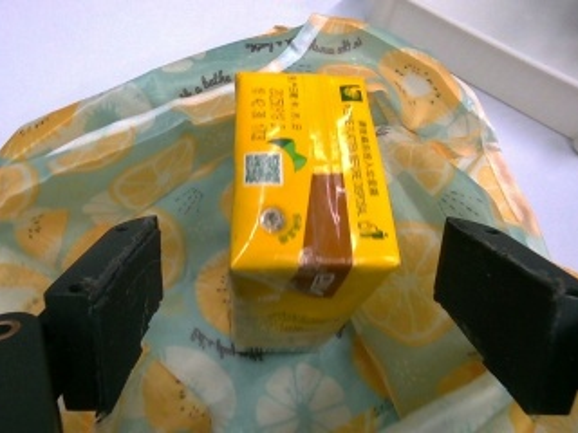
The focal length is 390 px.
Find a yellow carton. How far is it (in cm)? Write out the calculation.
Position in the image: (315, 248)
Endpoints: (234, 209), (391, 215)
Size in pixels = √((391 − 234)² + (215 − 209)²) = 157 px
Actual size ≈ 3.8 cm
Depth = focal length × actual size ÷ size in pixels = 390 × 3.8 ÷ 157 = 9.4 cm
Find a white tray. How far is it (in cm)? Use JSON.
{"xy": [553, 55], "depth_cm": 29.1}
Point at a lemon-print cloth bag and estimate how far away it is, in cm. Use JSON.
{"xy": [120, 157], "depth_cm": 15.3}
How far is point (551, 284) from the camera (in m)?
0.07
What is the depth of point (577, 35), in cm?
30.3
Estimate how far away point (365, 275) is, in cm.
9.3
